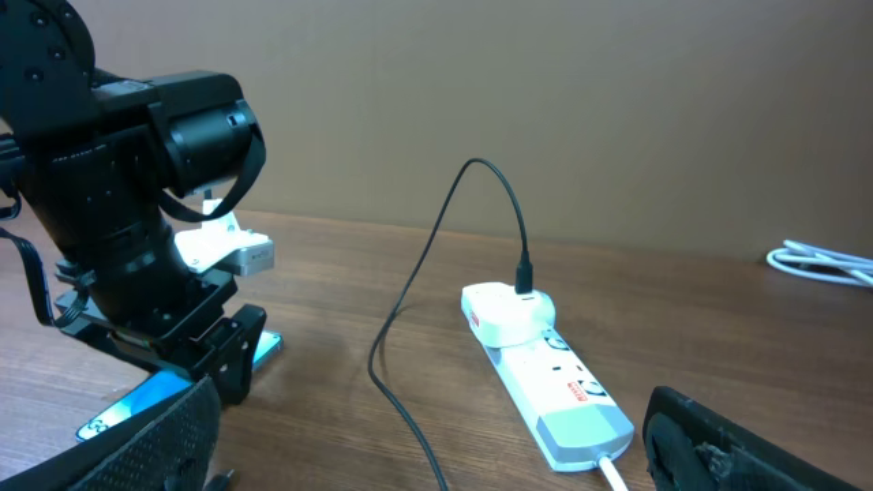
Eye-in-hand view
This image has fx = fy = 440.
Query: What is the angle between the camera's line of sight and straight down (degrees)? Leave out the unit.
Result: 64
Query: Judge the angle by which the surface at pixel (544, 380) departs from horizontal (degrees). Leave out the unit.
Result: 5
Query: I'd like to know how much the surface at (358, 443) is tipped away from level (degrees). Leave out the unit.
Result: 0
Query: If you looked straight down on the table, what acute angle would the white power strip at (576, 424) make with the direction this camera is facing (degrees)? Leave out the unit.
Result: 22
